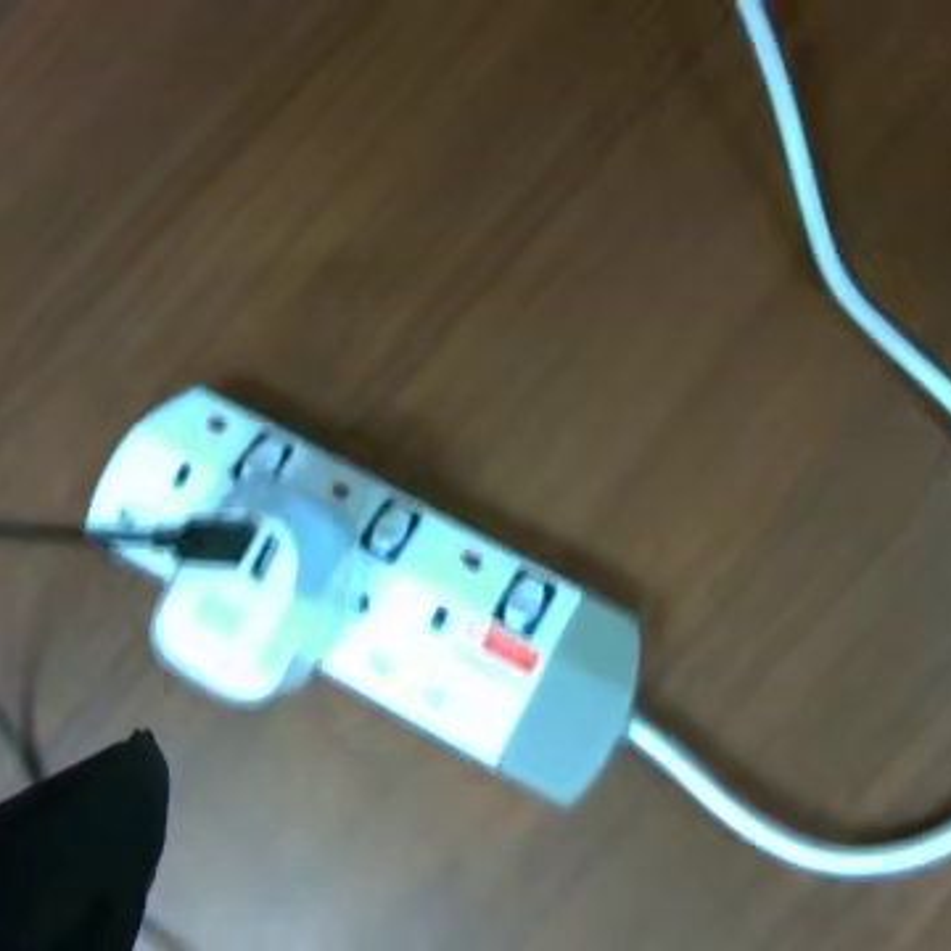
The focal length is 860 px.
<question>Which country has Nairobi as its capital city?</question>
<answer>Kenya</answer>
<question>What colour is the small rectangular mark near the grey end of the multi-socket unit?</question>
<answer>Red</answer>
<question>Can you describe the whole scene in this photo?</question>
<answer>A pale power strip with a row of sockets and switches lies on a brown wood-grain surface, with a plug-in adapter attached and a thin cable running from it. The strip's own thick cord curves away to the right. A dark, pointed shape pokes in at the lower left corner.</answer>
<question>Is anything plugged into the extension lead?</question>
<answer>Yes, an adapter is plugged into it.</answer>
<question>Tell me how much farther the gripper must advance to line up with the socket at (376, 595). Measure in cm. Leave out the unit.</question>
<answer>18.0</answer>
